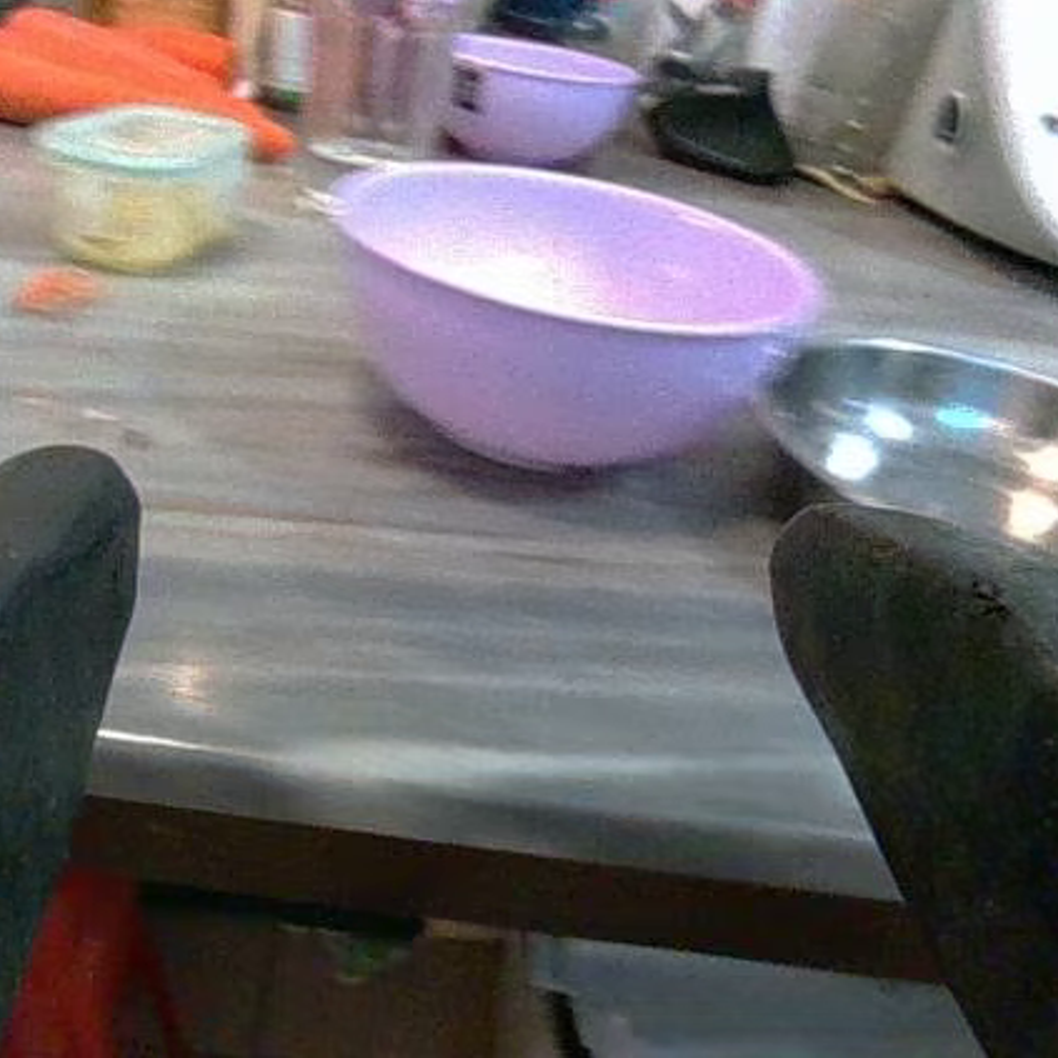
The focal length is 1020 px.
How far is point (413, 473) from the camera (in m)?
0.29
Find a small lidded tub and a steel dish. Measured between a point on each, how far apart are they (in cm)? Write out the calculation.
Small lidded tub: pixel (133, 183), depth ≈ 36.9 cm
Steel dish: pixel (994, 446), depth ≈ 32.9 cm
Gap in the image plane ≈ 30.5 cm
Depth gap = 36.9 − 32.9 = 4.0 cm
Distance = √(gap in the image plane² + depth gap²) = √(30.5² + 4.0²) = 30.8 cm
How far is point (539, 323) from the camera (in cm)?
24.3
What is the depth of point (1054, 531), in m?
0.31
